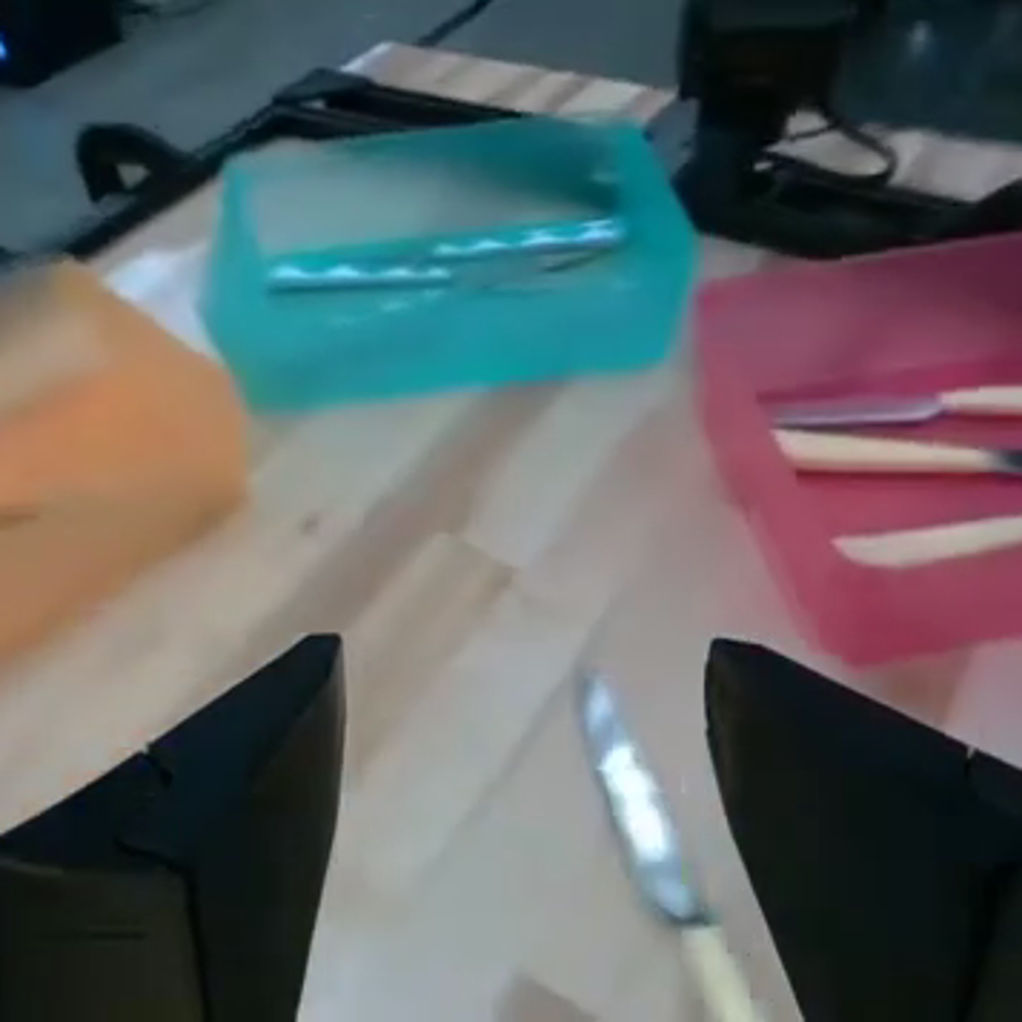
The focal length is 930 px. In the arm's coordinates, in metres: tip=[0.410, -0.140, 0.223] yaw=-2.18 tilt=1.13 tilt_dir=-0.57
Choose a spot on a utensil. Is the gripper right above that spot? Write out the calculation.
Utensil: at (631, 788)
Going straight down, the gripper lands: below the image
Offset right in the image: about 0.039 m
Offset up in the image: about 0.098 m
Image right, in the arm's axes = (cos(yaw), sin(yaw)) = (cos(-2.18), sin(-2.18)) = (-0.572, -0.820)
Image up, in the arm's axes = (-sin(yaw), cos(yaw)) = (0.820, -0.572)
Move = offset right * image right + offset up * image up = 0.039 * (-0.572, -0.820) + 0.098 * (0.820, -0.572) = (0.058, -0.088) m
Goal = tip + move = (0.410, -0.140) + (0.058, -0.088) = (0.468, -0.228) m
Distance to move = sqrt(0.058^2 + (-0.088)^2) = 0.105 m
Lined up (within 0.02 m)? 0.105 >= 0.02, so no
